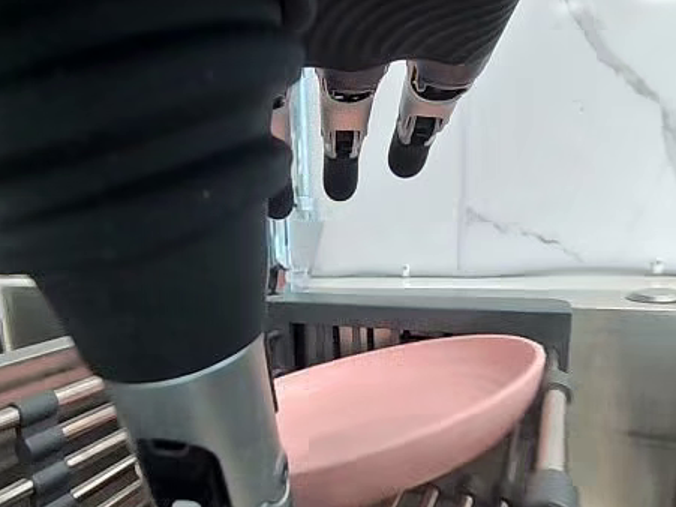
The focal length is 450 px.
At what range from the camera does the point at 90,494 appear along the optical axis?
0.200 m

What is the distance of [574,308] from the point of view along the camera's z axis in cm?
29.1

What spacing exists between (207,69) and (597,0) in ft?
1.493

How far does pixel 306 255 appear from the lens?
1.595ft

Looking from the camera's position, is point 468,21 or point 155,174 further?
point 468,21

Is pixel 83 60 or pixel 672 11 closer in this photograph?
pixel 83 60

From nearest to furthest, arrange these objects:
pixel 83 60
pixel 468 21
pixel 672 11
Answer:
pixel 83 60 < pixel 468 21 < pixel 672 11

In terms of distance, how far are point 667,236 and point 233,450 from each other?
41.9 cm

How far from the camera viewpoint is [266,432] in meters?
0.067

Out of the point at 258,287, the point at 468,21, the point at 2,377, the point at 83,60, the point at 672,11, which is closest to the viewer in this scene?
the point at 83,60

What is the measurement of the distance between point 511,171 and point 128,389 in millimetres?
416

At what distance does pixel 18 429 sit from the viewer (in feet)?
0.600

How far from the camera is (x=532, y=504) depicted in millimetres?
99

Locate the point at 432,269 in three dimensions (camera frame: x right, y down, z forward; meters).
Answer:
(0.089, 0.016, 0.441)

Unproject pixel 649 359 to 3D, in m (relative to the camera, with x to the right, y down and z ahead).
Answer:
(0.180, 0.062, 0.275)

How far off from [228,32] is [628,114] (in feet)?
1.404

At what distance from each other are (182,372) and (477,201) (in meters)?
0.407

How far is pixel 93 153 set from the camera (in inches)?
1.67

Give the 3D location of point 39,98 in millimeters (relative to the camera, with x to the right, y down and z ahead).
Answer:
(-26, -14, 40)

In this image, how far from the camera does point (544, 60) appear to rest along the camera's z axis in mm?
418

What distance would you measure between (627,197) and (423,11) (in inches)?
14.98

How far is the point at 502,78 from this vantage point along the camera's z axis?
16.86 inches

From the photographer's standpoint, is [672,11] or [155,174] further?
[672,11]
